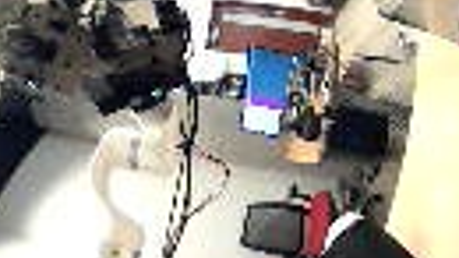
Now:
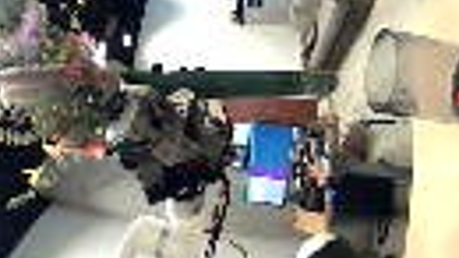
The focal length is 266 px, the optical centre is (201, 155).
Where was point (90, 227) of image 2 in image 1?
[83, 155]
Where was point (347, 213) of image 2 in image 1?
[344, 148]
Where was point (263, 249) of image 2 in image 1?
[255, 177]
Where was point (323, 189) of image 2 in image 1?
[320, 117]
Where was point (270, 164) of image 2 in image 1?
[267, 94]
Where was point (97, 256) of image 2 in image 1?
[92, 183]
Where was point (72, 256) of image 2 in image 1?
[68, 184]
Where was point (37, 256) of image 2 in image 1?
[33, 186]
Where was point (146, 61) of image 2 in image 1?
out of view
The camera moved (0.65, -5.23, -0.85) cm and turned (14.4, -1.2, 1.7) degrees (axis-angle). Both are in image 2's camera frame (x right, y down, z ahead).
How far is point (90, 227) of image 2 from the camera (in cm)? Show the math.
Match in image 1: (83, 155)
Lens distortion: too large to triangulate
Depth by eye: about 277.6 cm
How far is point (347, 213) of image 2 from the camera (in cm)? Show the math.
Match in image 1: (344, 148)
Lens distortion: too large to triangulate
Depth by eye: about 218.6 cm
